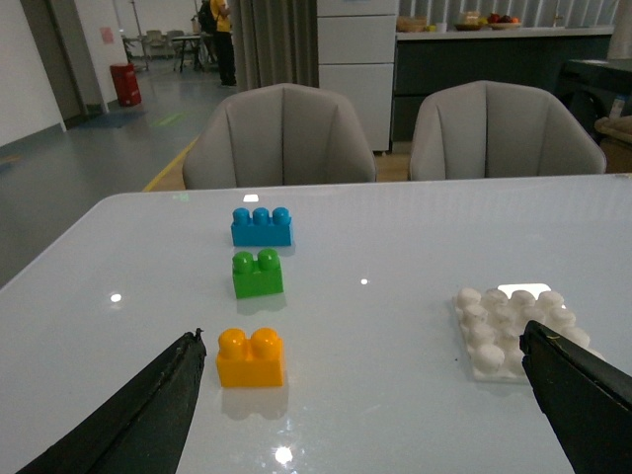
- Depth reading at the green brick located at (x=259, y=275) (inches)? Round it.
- 20 inches.
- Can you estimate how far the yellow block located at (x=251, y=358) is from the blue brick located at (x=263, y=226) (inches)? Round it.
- 11 inches.
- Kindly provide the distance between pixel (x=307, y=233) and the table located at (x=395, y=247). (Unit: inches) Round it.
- 6 inches.
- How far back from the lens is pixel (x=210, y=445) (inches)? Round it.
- 14 inches.
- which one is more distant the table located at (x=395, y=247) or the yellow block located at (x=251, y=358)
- The table.
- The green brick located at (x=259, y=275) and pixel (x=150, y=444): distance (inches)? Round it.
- 17 inches.
